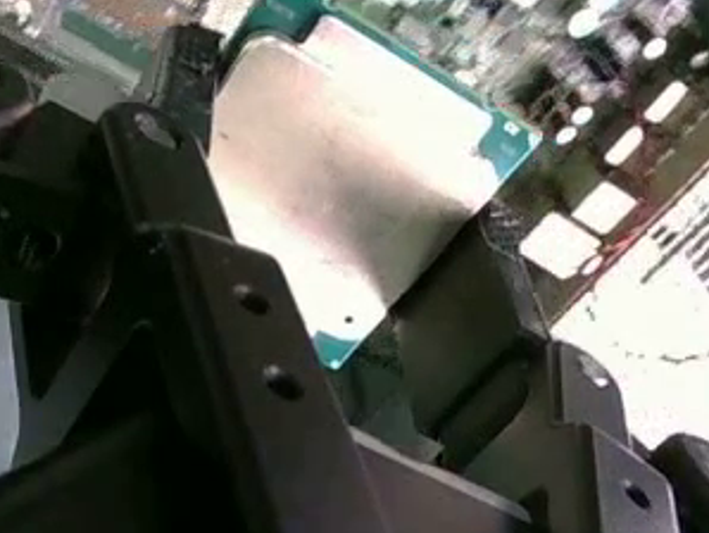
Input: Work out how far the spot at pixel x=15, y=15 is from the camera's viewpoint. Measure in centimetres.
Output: approximately 29.1 centimetres
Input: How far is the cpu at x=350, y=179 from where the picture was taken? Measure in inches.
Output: approximately 5.8 inches
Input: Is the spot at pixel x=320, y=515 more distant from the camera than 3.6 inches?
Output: no
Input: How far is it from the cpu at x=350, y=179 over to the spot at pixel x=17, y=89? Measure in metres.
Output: approximately 0.056 metres
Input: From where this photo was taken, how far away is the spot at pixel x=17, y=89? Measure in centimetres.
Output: approximately 10.9 centimetres
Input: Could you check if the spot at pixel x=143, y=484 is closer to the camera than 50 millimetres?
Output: no
